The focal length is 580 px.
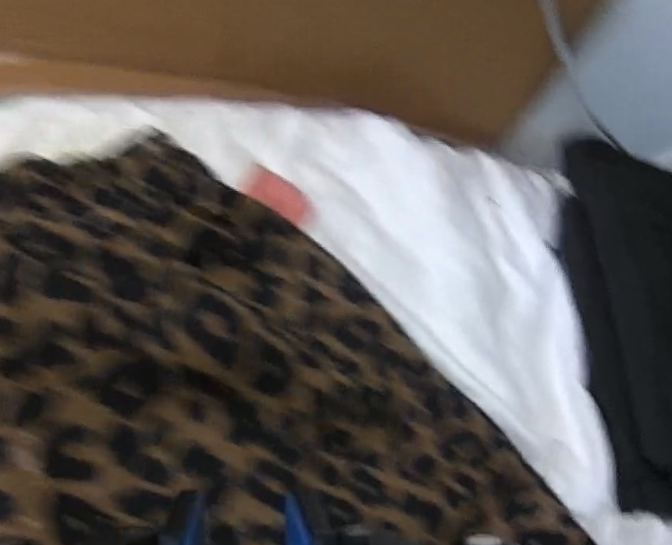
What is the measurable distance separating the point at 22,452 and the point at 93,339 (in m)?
0.060

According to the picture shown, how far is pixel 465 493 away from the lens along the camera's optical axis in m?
0.277

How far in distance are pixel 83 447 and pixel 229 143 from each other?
22.9 centimetres

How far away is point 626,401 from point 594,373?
0.100 feet

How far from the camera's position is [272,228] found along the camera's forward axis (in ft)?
1.028

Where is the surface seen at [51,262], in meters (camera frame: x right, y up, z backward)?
(-0.125, 0.008, -0.233)

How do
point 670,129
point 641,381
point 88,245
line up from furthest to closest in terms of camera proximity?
1. point 670,129
2. point 641,381
3. point 88,245

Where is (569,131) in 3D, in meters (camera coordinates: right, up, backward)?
(0.207, 0.129, -0.466)

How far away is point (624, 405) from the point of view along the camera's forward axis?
13.57 inches

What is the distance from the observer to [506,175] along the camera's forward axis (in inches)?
17.40

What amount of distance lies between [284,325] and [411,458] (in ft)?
0.312

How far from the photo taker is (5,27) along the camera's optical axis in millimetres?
356

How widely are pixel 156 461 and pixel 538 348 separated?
0.257 meters

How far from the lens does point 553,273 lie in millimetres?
393

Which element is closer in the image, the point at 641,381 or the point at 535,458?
the point at 535,458

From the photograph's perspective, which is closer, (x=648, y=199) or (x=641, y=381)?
(x=641, y=381)

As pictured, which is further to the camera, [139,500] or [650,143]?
[650,143]

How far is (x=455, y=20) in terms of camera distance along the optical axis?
0.371 metres

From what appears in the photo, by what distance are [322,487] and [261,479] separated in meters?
0.031

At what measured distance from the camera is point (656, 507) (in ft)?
1.059

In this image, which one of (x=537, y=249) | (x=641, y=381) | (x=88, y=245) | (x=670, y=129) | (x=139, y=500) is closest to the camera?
(x=139, y=500)

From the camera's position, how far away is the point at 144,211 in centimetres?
27.7

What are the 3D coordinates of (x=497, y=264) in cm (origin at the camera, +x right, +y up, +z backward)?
(11.2, 0.8, -38.6)
